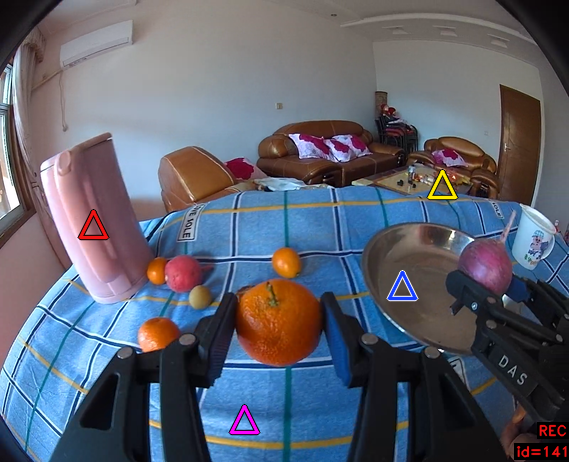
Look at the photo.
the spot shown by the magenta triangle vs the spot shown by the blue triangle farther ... spot shown by the blue triangle
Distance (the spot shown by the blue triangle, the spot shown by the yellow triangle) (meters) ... 1.796
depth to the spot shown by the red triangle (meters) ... 0.161
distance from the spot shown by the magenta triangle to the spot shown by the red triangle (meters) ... 0.228
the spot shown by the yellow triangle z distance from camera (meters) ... 1.420
